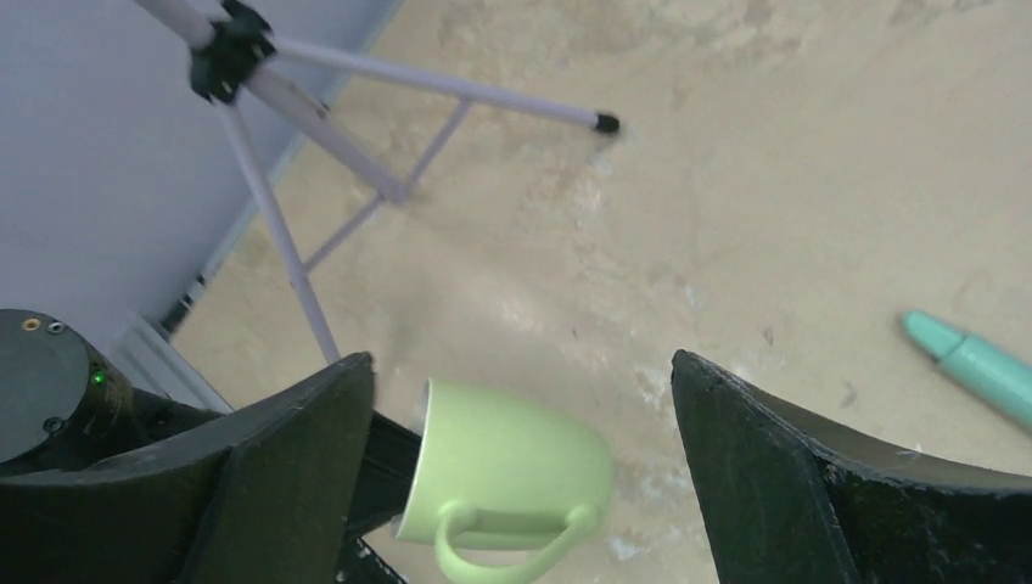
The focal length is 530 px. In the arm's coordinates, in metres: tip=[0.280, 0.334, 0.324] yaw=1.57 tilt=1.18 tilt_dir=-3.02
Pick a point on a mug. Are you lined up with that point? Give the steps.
Mug: at (519, 461)
Going straight down, the gripper lands at: (602, 438)
Error right in the picture ≈ -0.034 m
Error up in the picture ≈ -0.013 m
Picture right, in the arm's axes = (cos(yaw), sin(yaw)) = (cos(1.57), sin(1.57)) = (0.001, 1.000)
Picture up, in the arm's axes = (-sin(yaw), cos(yaw)) = (-1.000, 0.001)
Move = error right * picture right + error up * picture up = -0.034 * (0.001, 1.000) + (-0.013) * (-1.000, 0.001) = (0.013, -0.034) m
Goal = tip + move = (0.280, 0.334) + (0.013, -0.034) = (0.293, 0.300) m
Length of the move = sqrt(0.013^2 + (-0.034)^2) = 0.036 m
Lined up (within 0.02 m)? 0.036 >= 0.02, so no
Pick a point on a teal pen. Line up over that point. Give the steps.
Teal pen: at (975, 361)
Going straight down, the gripper lands at: (602, 438)
Error right in the picture ≈ 0.234 m
Error up in the picture ≈ 0.053 m
Picture right, in the arm's axes = (cos(yaw), sin(yaw)) = (cos(1.57), sin(1.57)) = (0.001, 1.000)
Picture up, in the arm's axes = (-sin(yaw), cos(yaw)) = (-1.000, 0.001)
Move = error right * picture right + error up * picture up = 0.234 * (0.001, 1.000) + 0.053 * (-1.000, 0.001) = (-0.053, 0.234) m
Goal = tip + move = (0.280, 0.334) + (-0.053, 0.234) = (0.227, 0.568) m
Length of the move = sqrt((-0.053)^2 + 0.234^2) = 0.240 m
Lined up before moving (within 0.02 m)? 0.240 >= 0.02, so no
